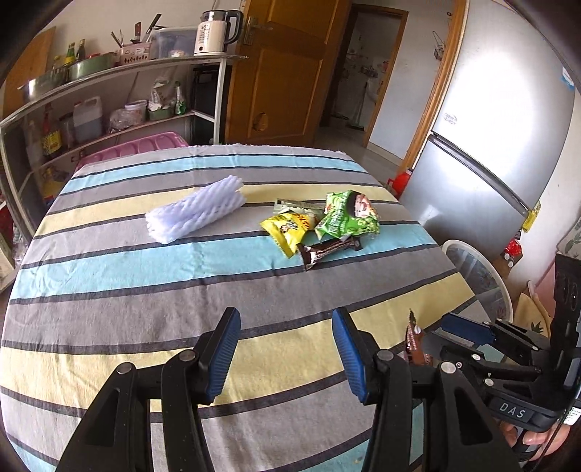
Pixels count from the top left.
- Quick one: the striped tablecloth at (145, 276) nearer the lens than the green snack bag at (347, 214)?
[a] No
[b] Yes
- b
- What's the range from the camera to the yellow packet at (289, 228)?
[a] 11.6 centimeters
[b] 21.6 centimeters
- b
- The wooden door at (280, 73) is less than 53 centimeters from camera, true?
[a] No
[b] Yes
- a
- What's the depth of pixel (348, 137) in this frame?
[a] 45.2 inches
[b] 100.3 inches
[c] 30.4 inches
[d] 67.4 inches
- b
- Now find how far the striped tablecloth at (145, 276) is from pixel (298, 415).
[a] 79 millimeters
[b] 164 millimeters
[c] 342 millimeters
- b
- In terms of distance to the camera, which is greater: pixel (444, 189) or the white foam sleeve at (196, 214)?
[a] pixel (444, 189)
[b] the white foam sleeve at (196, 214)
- a
